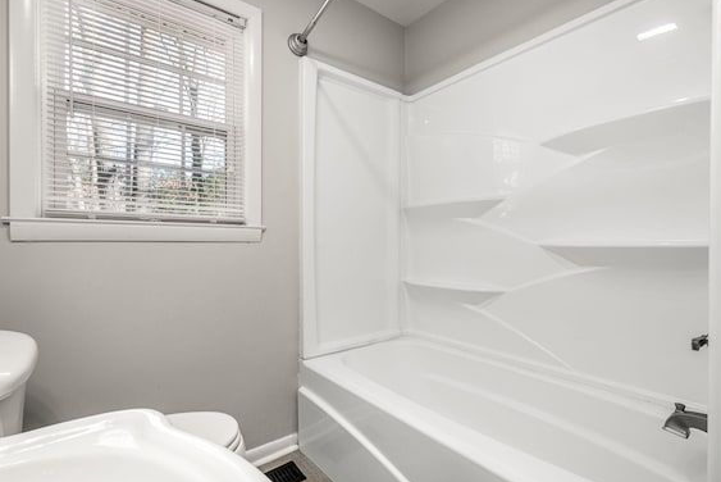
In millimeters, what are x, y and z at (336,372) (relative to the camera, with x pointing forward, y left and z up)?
(1587, 120, -636)

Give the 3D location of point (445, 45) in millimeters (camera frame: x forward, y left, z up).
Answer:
(2100, -522, 1214)

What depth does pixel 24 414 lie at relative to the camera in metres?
1.11

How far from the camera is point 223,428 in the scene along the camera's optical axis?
1.08m

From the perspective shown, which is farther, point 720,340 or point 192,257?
point 192,257

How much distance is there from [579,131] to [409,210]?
1.02 m

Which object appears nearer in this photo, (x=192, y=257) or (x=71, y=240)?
(x=71, y=240)

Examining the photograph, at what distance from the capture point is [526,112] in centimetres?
170

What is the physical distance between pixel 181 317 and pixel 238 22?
142 centimetres

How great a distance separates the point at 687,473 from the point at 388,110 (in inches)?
85.2

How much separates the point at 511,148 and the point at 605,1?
0.67 meters

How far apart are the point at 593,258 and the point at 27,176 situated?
221cm

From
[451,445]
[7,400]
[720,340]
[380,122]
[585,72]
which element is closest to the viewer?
[720,340]

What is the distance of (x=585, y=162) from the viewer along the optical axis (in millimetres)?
1506

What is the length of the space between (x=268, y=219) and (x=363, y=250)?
647mm

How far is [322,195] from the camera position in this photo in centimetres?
188

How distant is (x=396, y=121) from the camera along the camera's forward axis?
2.25 metres

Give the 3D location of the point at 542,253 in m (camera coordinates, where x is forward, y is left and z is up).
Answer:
(1.64, -0.88, -0.06)

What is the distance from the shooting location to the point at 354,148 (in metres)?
2.03

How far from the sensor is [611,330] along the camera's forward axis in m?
1.44

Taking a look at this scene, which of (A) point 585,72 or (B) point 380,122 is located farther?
(B) point 380,122

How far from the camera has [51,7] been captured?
1.17 metres

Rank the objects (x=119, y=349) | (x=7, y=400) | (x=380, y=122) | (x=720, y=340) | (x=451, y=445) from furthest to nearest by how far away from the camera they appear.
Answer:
(x=380, y=122) → (x=119, y=349) → (x=451, y=445) → (x=7, y=400) → (x=720, y=340)
